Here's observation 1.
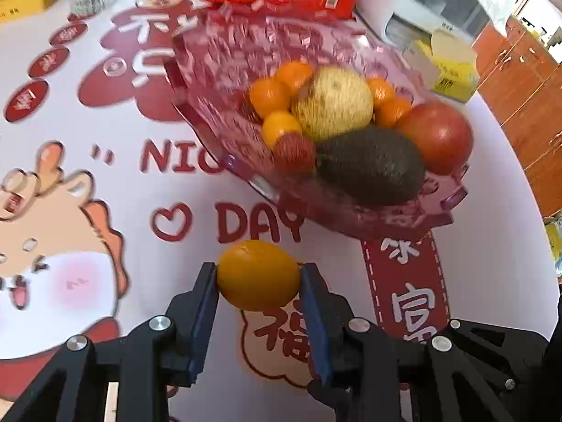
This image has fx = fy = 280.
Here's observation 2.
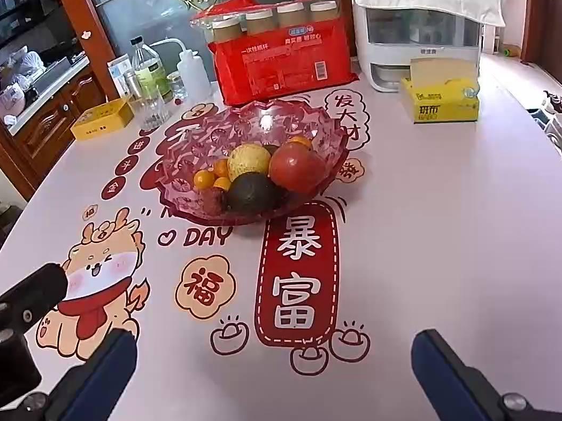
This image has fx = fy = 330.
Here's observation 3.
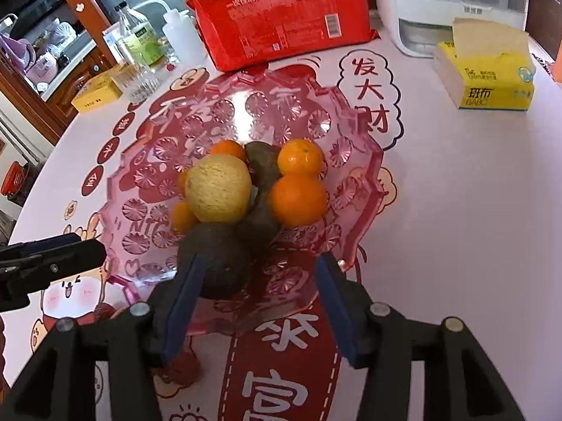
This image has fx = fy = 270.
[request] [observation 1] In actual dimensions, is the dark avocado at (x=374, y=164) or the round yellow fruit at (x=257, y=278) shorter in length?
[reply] the round yellow fruit
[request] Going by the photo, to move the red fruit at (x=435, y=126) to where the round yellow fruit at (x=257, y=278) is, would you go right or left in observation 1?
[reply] left
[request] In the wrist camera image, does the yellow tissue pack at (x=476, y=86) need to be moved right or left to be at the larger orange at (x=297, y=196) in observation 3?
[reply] left
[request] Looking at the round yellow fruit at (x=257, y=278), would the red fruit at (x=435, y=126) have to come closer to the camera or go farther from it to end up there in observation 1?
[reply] closer
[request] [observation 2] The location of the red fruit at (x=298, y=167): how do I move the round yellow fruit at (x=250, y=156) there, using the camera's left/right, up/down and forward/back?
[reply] right 5.9 cm, down 2.9 cm and back 5.9 cm
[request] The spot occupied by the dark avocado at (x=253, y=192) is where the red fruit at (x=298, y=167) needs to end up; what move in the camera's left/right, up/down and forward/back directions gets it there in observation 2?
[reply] left 5.2 cm, down 2.7 cm and forward 1.3 cm
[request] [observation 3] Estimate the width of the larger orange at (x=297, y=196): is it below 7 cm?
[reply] yes
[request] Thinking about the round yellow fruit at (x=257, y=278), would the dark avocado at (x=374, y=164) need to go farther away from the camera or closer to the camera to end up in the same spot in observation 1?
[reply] closer
